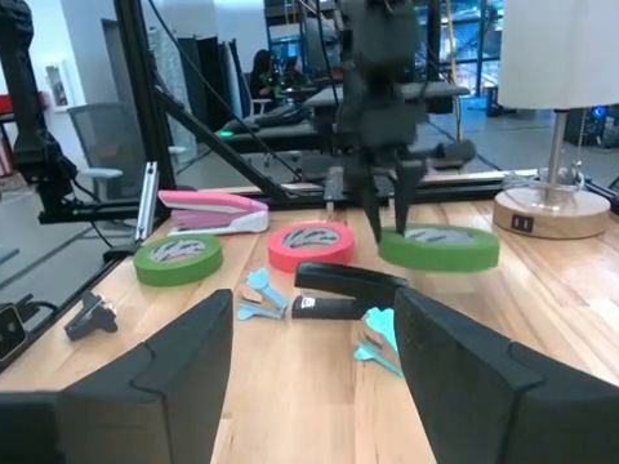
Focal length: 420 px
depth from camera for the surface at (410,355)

9.7 cm

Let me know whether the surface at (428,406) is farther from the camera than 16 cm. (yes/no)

No

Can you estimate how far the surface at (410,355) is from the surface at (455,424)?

2.0 cm

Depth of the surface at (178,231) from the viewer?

68.9 cm

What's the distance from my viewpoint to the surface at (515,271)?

50.3 cm

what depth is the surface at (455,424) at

8.0 cm

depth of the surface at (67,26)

411.4 cm

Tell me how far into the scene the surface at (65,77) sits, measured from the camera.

422.9 cm

